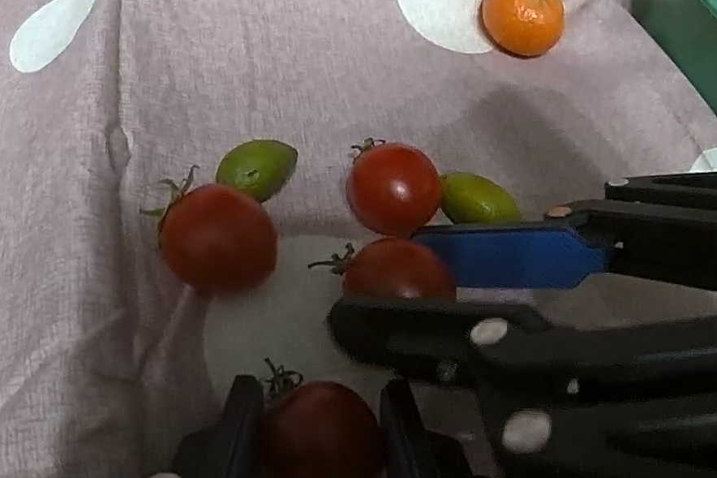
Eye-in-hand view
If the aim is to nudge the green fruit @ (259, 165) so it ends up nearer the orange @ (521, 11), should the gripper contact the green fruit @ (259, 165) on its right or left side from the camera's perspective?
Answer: Left
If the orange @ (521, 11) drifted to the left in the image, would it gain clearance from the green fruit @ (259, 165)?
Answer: No
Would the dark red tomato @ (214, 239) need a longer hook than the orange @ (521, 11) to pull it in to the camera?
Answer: No
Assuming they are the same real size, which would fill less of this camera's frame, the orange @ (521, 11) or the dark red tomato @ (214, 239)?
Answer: The orange
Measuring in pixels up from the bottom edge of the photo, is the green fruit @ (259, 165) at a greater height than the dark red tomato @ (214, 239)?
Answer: Yes
